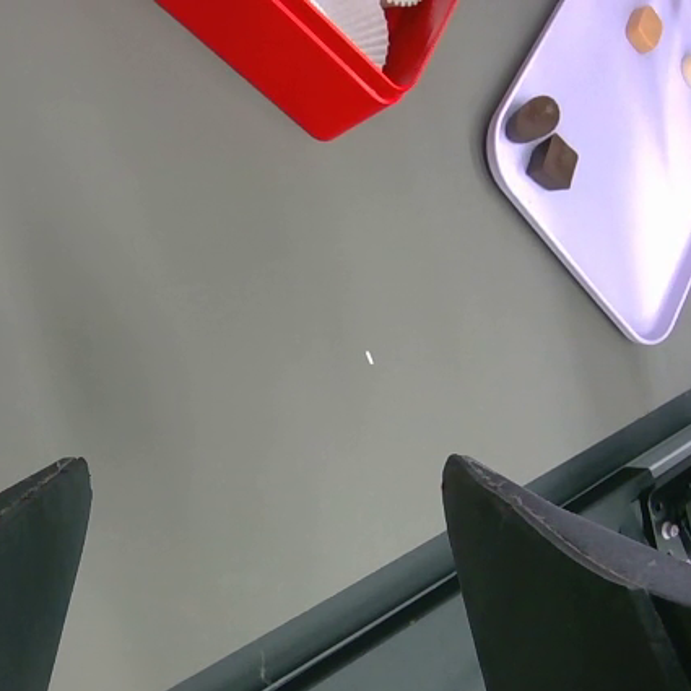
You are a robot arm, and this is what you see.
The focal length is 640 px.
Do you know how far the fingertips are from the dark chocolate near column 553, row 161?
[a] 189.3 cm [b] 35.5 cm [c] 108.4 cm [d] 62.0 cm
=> [b] 35.5 cm
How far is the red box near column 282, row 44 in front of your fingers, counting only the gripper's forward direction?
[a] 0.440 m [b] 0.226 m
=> [b] 0.226 m
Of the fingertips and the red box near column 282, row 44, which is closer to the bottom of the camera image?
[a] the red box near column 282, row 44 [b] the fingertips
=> [b] the fingertips
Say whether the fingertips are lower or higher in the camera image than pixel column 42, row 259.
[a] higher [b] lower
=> [b] lower
